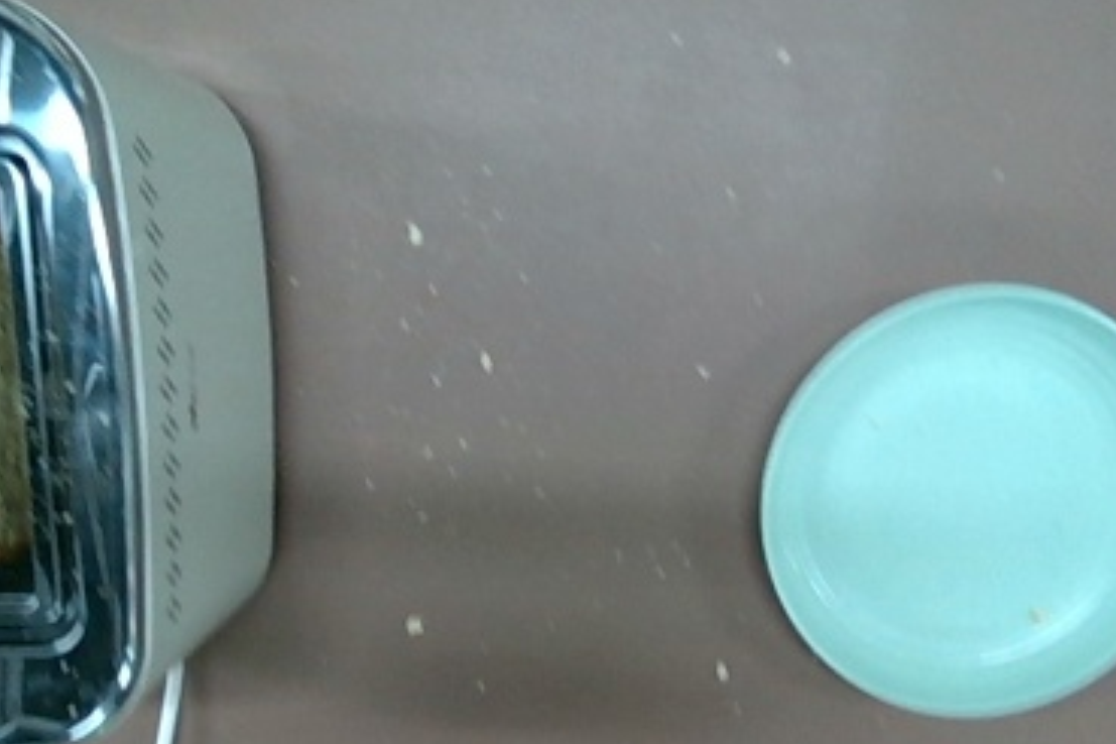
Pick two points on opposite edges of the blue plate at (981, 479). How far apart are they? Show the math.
Real size: about 20.0 cm
Opposite edges: (981, 285), (981, 715)
Apparent size = 715 - 285 = 430 px
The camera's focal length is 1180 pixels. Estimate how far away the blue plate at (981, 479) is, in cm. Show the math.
Depth = focal length * real size / apparent size = 1180 * 20.0 / 430 = 54.9 cm
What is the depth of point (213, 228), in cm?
45.0
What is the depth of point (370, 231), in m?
0.530
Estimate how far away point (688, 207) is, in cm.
52.5
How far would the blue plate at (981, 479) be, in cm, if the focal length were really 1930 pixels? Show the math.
Depth = focal length * real size / apparent size = 1930 * 20.0 / 430 = 89.8 cm
